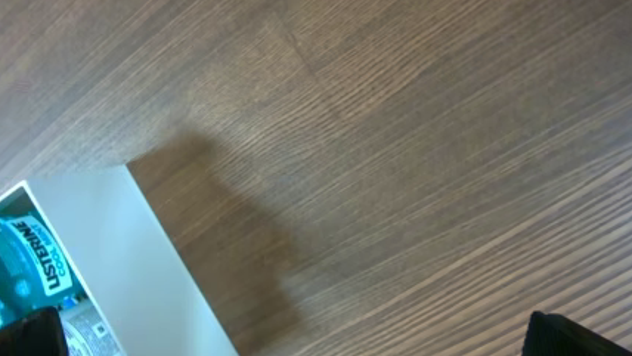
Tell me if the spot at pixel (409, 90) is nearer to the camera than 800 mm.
yes
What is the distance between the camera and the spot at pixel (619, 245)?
roughly 308 mm
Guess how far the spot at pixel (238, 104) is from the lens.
roughly 358 mm
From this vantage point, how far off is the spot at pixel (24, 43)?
roughly 399 mm
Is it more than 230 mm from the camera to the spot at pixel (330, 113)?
yes
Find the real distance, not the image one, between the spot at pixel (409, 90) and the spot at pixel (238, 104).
roughly 127 mm
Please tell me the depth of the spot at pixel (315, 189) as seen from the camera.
roughly 352 mm
